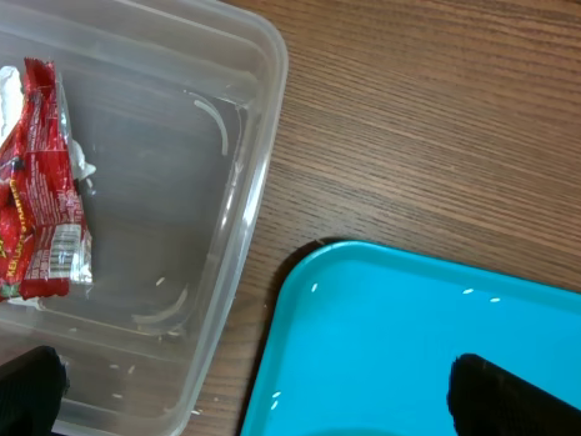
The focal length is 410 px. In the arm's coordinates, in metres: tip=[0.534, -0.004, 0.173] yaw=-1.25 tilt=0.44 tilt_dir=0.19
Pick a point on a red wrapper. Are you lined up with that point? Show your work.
Red wrapper: pixel (26, 241)
Spot straight below the gripper: (240, 273)
Gap right in the picture: about -0.120 m
Gap up in the picture: about 0.021 m
Picture right, in the arm's axes = (cos(yaw), sin(yaw)) = (cos(-1.25), sin(-1.25)) = (0.315, -0.949)
Picture up, in the arm's axes = (-sin(yaw), cos(yaw)) = (0.949, 0.315)
Move = gap right * picture right + gap up * picture up = -0.120 * (0.315, -0.949) + 0.021 * (0.949, 0.315) = (-0.018, 0.120) m
Goal = tip + move = (0.534, -0.004) + (-0.018, 0.120) = (0.516, 0.116) m
Length of the move = sqrt((-0.018)^2 + 0.120^2) = 0.121 m
Lined up (within 0.02 m)? 0.121 >= 0.02, so no
